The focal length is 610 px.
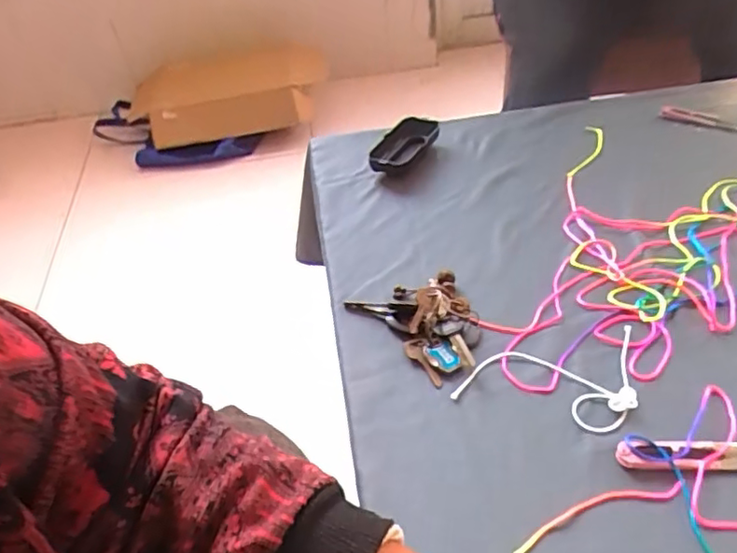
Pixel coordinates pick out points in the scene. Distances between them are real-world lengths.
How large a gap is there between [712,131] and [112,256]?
5.763 feet

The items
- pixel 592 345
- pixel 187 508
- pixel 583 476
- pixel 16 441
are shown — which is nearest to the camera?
pixel 16 441

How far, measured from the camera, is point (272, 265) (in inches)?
75.48

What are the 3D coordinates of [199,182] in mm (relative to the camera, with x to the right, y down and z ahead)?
(-488, -270, 1852)

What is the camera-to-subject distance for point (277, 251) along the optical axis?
6.206 feet

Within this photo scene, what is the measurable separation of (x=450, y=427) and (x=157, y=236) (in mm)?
1678

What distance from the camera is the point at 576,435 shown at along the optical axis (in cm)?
44.1

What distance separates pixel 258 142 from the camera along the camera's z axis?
71.32 inches

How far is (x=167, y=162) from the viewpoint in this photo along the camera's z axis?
180.3cm

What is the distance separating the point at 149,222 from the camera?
76.66 inches

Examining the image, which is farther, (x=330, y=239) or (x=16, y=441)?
(x=330, y=239)

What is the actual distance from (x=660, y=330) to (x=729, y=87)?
56.3cm

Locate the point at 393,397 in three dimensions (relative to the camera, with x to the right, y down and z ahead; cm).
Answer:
(2.0, 9.8, 48.7)

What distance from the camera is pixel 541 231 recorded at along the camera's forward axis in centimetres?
64.2

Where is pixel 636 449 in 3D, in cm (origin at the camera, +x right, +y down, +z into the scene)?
(19.2, 12.4, 41.5)

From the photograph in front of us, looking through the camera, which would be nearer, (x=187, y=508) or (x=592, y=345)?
(x=187, y=508)

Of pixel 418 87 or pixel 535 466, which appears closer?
pixel 535 466

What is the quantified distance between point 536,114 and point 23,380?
0.75 meters

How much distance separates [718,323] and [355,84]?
6.484 feet

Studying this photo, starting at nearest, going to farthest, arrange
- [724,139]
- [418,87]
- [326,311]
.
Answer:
1. [724,139]
2. [326,311]
3. [418,87]

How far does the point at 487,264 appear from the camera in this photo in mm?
619

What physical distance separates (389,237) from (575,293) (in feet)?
0.68

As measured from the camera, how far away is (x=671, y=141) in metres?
0.79
